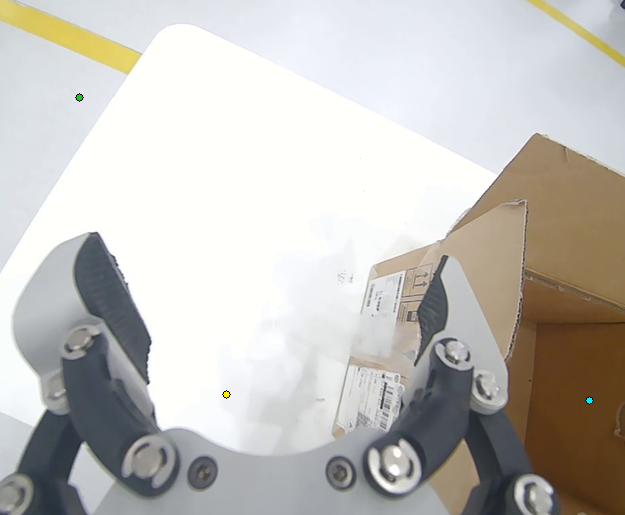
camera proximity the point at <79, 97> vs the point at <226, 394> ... the point at <226, 394>
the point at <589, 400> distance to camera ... 0.44 m
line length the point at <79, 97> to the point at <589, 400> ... 1.45 m
